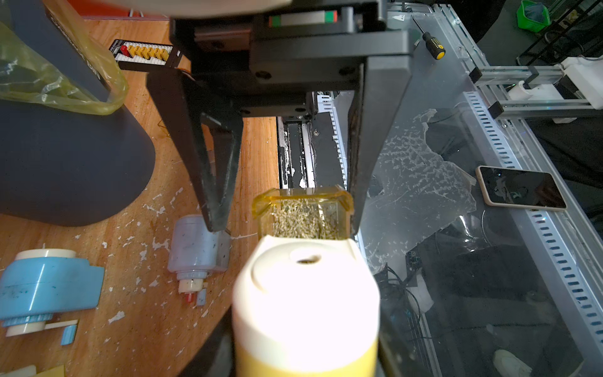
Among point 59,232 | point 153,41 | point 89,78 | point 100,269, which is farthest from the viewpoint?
point 153,41

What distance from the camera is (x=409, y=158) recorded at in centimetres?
42.8

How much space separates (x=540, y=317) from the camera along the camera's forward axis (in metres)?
0.327

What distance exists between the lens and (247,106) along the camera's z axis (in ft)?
0.443

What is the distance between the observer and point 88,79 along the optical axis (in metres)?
0.236

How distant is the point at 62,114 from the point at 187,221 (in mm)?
154

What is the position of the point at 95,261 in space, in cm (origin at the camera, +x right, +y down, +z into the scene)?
(-31.0, 11.0, 31.1)

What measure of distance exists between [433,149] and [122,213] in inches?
23.02

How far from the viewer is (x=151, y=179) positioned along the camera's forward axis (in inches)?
14.48

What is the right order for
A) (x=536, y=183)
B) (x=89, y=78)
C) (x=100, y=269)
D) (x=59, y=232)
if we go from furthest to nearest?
(x=536, y=183)
(x=59, y=232)
(x=100, y=269)
(x=89, y=78)

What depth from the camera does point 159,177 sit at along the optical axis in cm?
37.1

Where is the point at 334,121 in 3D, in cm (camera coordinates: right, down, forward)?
(6.2, -12.2, 45.2)

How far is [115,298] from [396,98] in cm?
41.1

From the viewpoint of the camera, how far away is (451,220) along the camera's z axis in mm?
381

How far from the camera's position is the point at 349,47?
8.3 cm

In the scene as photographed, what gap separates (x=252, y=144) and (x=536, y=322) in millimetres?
539

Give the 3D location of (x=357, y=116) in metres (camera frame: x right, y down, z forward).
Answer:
(0.024, -0.028, 0.097)

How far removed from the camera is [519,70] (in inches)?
21.25

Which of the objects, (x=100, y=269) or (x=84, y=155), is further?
(x=100, y=269)

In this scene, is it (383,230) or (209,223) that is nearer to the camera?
(209,223)

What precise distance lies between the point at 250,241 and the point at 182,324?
5.21 inches

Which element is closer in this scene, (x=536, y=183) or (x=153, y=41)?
(x=536, y=183)

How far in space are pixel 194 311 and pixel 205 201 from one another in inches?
10.19
